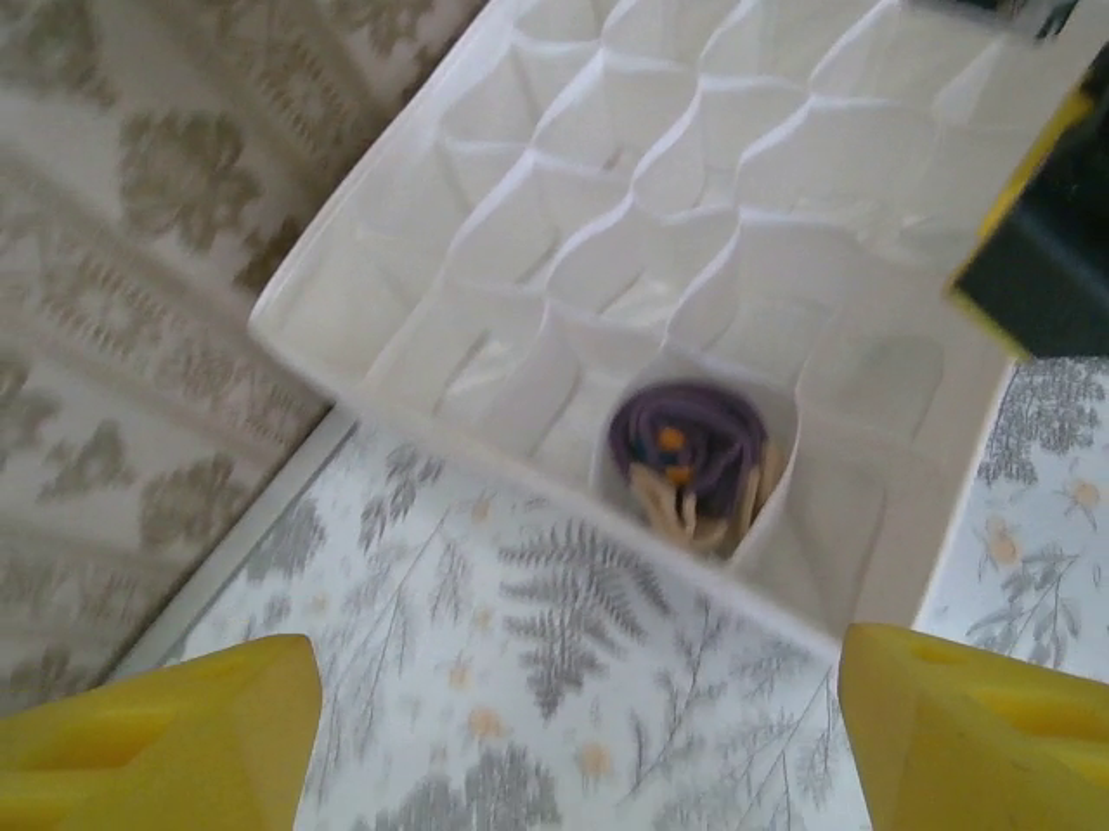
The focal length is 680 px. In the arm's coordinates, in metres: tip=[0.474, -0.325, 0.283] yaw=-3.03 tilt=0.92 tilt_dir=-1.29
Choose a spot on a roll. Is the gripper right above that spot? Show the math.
Roll: at (685, 454)
Where the gripper would land: (693, 714)
Error right in the picture ≈ 0.011 m
Error up in the picture ≈ 0.095 m
Picture right, in the arm's axes = (cos(yaw), sin(yaw)) = (cos(-3.03), sin(-3.03)) = (-0.994, -0.111)
Picture up, in the arm's axes = (-sin(yaw), cos(yaw)) = (0.111, -0.994)
Move = error right × picture right + error up × picture up = 0.011 × (-0.994, -0.111) + 0.095 × (0.111, -0.994) = (0.000, -0.096) m
Target = tip + move = (0.474, -0.325) + (0.000, -0.096) = (0.474, -0.421) m
Length of the move = √(0.000² + (-0.096)²) = 0.096 m
Lined up (within 0.02 m)? 0.096 ≥ 0.02, so no
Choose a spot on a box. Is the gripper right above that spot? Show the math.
Box: at (399, 348)
Where the gripper would land: (693, 714)
Error right in the picture ≈ -0.120 m
Error up in the picture ≈ 0.164 m
Picture right, in the arm's axes = (cos(yaw), sin(yaw)) = (cos(-3.03), sin(-3.03)) = (-0.994, -0.111)
Picture up, in the arm's axes = (-sin(yaw), cos(yaw)) = (0.111, -0.994)
Move = error right × picture right + error up × picture up = -0.120 × (-0.994, -0.111) + 0.164 × (0.111, -0.994) = (0.137, -0.150) m
Target = tip + move = (0.474, -0.325) + (0.137, -0.150) = (0.611, -0.475) m
Length of the move = √(0.137² + (-0.150)²) = 0.203 m
Lined up (within 0.02 m)? 0.203 ≥ 0.02, so no
